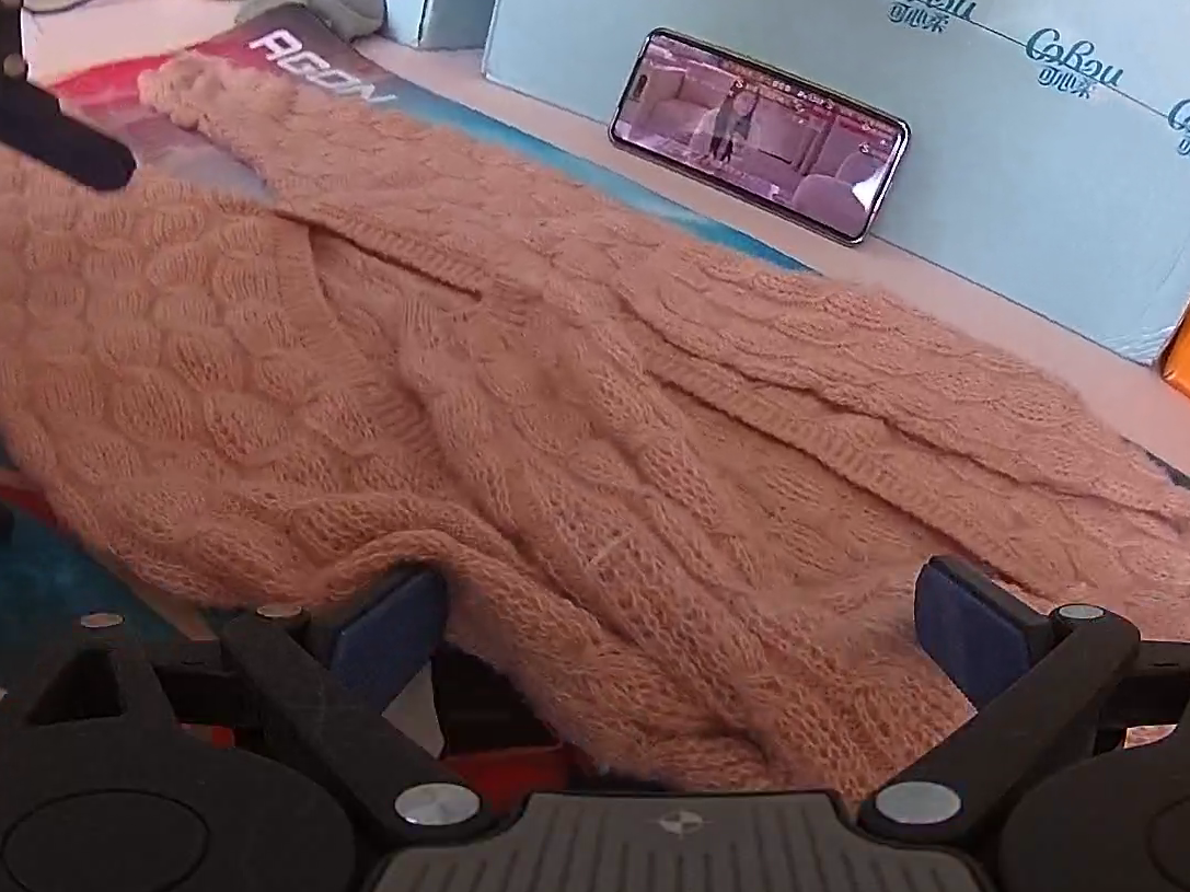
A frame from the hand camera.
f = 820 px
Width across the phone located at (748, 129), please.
roughly 7.5 cm
